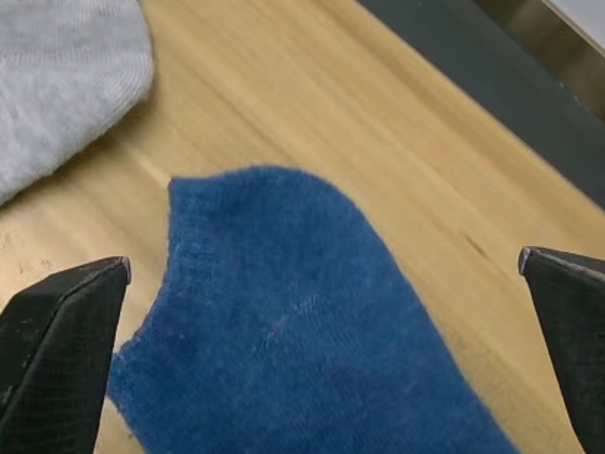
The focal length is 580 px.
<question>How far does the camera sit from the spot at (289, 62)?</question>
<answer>0.198 metres</answer>
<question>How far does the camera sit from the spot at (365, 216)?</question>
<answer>0.184 metres</answer>
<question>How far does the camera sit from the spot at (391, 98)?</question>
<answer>0.200 metres</answer>
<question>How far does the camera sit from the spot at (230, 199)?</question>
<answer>0.170 metres</answer>
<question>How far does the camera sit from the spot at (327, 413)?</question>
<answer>0.157 metres</answer>
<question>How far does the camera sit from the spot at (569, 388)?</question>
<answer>0.093 metres</answer>
